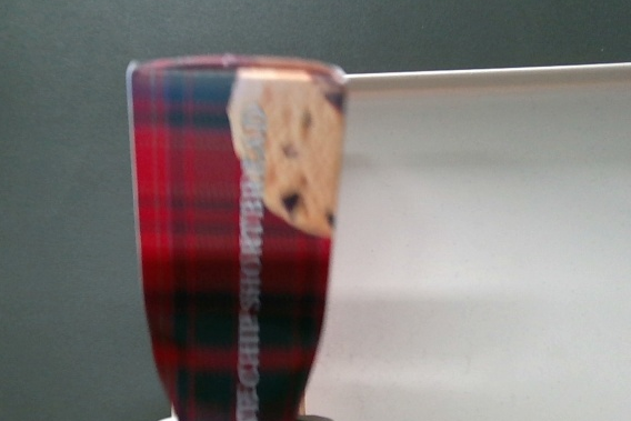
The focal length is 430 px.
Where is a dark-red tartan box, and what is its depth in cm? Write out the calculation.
Location: (237, 259)
Edge pixels: (143, 288), (328, 276)
Size in pixels = sqrt((328 - 143)^2 + (288 - 276)^2) = 185 px
Real size ≈ 3.7 cm
Distance = focal length * real size / size in pixels = 430 * 3.7 / 185 = 8.6 cm
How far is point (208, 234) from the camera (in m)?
0.081
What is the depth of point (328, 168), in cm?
8.4
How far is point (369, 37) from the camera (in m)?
0.237
